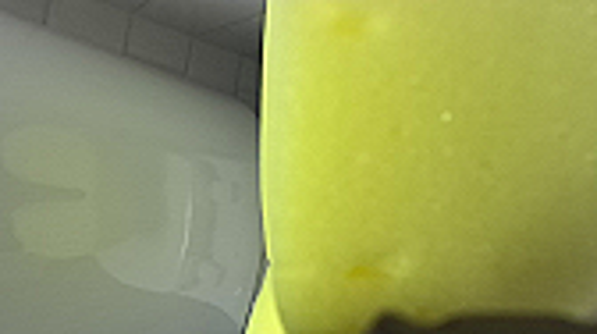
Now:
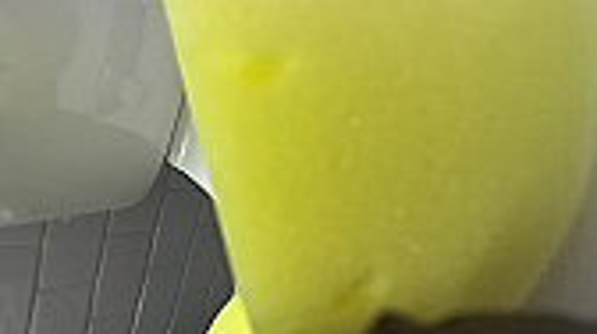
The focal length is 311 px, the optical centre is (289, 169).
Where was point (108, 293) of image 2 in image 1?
out of view
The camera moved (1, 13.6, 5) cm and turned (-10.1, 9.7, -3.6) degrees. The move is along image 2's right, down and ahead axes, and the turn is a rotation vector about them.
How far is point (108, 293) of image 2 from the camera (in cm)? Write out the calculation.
In image 1: out of view, so can't triangulate
Estimated depth ≈ 49.3 cm
